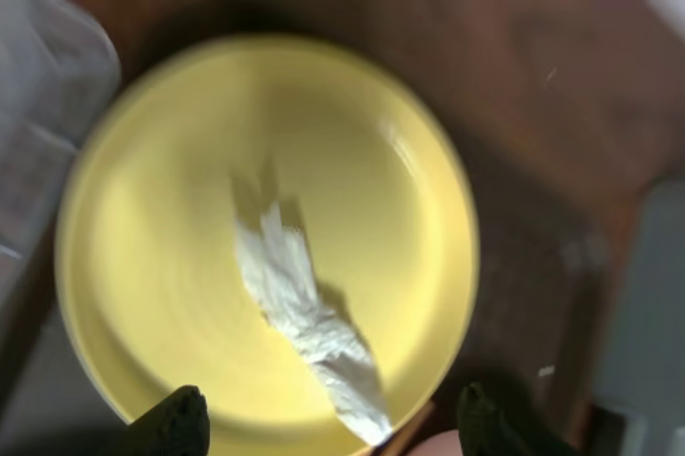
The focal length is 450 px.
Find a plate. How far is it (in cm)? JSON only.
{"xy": [265, 122], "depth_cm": 20.2}
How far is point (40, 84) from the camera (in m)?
0.169
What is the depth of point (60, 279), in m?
0.157
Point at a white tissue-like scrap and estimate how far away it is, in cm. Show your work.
Position in the image: (272, 253)
Edges: (259, 235), (379, 444)
Apparent span = √((379 − 259)² + (444 − 235)²) = 241 px
Actual span ≈ 11.1 cm
Depth = focal length × actual span / apparent span = 450 × 11.1 / 241 = 20.7 cm
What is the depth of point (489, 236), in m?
0.265
